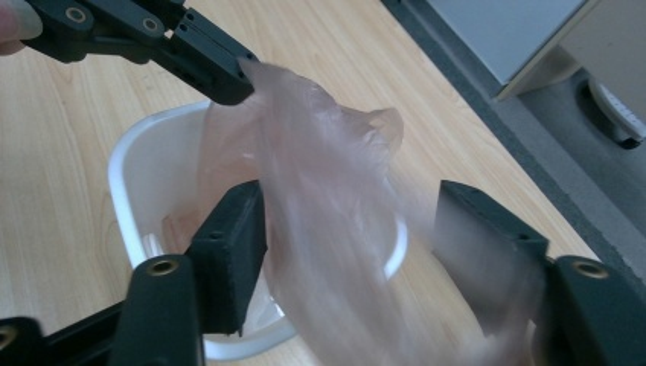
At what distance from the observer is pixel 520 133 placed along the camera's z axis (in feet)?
4.777

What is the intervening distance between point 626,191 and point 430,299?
1.660m

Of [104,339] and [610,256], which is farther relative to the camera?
[610,256]

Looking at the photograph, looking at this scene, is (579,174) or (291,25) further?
(579,174)

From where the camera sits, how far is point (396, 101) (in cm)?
45.1

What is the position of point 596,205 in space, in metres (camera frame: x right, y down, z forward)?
(1.130, 0.087, 1.347)

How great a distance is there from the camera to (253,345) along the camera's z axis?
0.421 feet

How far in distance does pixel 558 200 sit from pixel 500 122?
398mm

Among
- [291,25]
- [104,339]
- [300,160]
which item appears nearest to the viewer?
[104,339]

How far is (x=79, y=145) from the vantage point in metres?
0.310

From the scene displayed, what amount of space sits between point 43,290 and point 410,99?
44.4 cm

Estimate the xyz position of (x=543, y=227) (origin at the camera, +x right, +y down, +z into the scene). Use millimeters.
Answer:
(275, 55, 407)

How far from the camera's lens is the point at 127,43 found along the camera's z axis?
120 millimetres

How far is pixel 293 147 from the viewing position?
0.128 m

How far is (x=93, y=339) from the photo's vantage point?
0.064 metres

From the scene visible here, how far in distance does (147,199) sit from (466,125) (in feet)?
1.395

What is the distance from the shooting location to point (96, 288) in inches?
10.13
